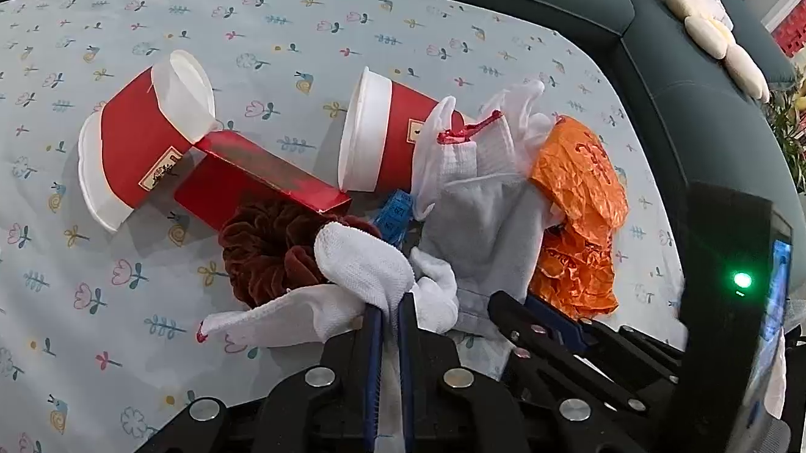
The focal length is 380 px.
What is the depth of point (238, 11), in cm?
27.9
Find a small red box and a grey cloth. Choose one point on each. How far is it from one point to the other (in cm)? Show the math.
Small red box: at (210, 199), depth ≈ 20.3 cm
Grey cloth: at (485, 224), depth ≈ 19.0 cm
Difference across the image ≈ 15.5 cm
Depth difference = 20.3 - 19.0 = 1.3 cm
Straight-line distance = √(difference across the image² + depth difference²) = √(15.5² + 1.3²) = 15.6 cm
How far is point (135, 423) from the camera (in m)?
0.136
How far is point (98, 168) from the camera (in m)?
0.155
